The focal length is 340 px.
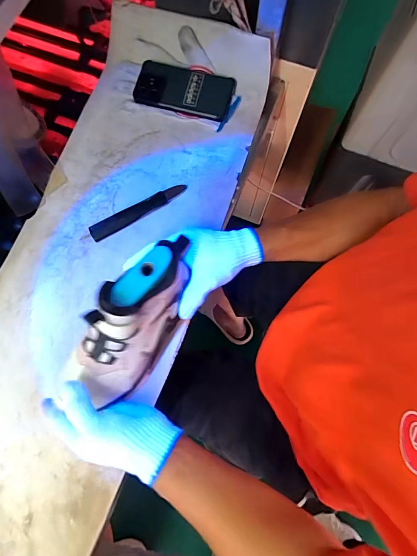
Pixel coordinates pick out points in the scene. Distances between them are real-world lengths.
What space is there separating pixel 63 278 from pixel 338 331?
408 millimetres

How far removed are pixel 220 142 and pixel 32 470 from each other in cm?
57.3

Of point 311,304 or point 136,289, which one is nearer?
point 136,289

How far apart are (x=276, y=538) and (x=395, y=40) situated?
819mm

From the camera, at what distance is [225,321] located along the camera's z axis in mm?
1120

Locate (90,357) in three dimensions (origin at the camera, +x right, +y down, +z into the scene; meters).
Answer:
(-0.147, 0.100, 0.420)

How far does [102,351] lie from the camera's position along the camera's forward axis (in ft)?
1.349

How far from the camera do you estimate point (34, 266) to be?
0.519m

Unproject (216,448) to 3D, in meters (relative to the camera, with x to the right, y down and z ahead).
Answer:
(0.014, 0.307, 0.604)

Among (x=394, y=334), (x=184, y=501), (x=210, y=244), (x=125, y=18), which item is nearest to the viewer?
(x=394, y=334)

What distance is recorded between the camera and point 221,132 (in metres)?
0.584

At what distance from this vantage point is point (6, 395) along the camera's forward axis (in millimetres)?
482

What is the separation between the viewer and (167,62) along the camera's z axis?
0.602 metres

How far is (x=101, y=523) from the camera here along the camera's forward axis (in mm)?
441

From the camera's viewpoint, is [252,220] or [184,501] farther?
[252,220]

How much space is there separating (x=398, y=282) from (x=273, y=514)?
0.283m

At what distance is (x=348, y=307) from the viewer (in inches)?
16.71

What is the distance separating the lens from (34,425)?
473 millimetres

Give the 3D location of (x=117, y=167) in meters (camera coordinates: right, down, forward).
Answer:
(-0.154, -0.186, 0.569)

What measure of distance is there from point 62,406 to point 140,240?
262mm

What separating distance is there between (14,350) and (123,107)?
43.9 cm

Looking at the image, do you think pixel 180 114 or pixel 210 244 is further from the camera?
pixel 180 114

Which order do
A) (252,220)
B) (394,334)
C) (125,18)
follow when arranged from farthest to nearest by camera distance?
(252,220) → (125,18) → (394,334)
